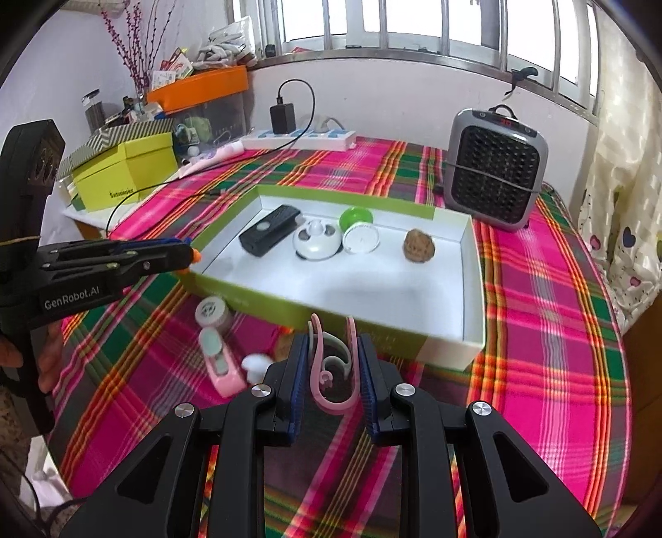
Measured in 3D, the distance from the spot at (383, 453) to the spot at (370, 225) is 6.9 in.
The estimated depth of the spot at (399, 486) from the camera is 4.1 in.
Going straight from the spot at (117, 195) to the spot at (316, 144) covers 17.1 in.
